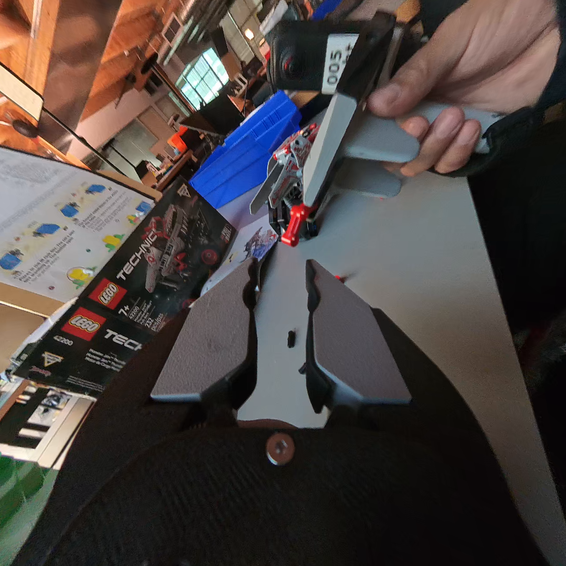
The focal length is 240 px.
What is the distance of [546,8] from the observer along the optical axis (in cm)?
12.9

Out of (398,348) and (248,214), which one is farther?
(248,214)

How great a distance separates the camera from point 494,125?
0.502 feet

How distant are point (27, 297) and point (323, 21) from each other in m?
0.509

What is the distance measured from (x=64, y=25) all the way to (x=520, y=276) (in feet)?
19.699

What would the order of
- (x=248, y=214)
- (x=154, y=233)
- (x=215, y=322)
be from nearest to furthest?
(x=215, y=322) → (x=154, y=233) → (x=248, y=214)

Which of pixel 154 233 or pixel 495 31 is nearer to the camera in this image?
pixel 495 31

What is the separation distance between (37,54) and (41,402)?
5.677 m

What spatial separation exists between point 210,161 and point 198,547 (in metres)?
0.834

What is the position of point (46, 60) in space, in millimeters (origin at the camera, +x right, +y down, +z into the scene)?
(-3884, -3657, 3899)

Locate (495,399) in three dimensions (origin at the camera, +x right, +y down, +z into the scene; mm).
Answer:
(105, 57, 117)

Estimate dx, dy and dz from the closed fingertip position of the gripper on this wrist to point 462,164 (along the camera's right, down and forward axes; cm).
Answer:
(13.1, -7.1, 2.0)

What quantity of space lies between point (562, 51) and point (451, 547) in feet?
0.799

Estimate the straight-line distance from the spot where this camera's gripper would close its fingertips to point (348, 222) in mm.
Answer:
155

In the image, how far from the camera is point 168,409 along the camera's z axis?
6.1cm

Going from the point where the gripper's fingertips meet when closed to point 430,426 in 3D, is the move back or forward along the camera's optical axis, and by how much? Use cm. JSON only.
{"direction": "back", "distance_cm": 9.5}

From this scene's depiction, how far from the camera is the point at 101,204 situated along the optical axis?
488 millimetres

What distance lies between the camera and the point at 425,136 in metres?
0.164

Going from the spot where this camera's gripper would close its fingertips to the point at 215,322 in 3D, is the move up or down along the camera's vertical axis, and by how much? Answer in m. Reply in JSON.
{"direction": "down", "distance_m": 0.029}

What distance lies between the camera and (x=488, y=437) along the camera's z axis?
11.1 cm

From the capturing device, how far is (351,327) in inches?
3.35

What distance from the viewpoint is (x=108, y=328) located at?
0.292 metres

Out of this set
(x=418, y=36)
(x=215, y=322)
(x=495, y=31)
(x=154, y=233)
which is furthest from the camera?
(x=154, y=233)

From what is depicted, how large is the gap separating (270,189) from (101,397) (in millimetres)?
276

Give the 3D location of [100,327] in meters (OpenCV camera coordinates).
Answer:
(-0.220, 0.054, 0.286)

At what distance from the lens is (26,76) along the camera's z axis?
165.35 inches
